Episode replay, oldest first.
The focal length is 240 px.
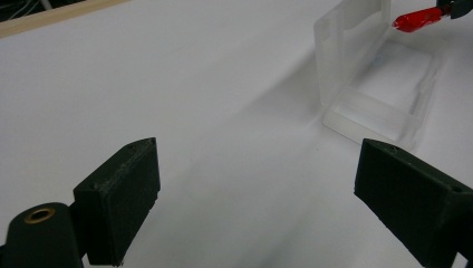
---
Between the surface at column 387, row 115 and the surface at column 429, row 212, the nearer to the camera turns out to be the surface at column 429, row 212.
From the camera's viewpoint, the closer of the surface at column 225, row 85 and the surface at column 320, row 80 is the surface at column 320, row 80.
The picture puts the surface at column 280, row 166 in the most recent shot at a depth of 19cm.
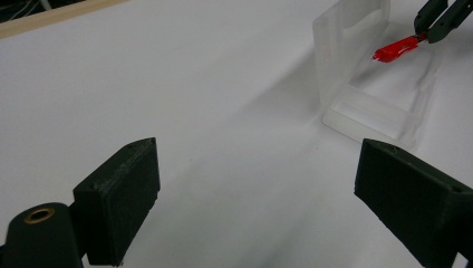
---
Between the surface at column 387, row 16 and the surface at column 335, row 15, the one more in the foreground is the surface at column 335, row 15.
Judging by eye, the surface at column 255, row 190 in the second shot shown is 18cm from the camera.
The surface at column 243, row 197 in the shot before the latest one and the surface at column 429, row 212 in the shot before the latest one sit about 12cm from each other.
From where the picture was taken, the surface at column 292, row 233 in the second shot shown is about 16cm away.
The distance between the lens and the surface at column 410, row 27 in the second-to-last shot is 20cm.
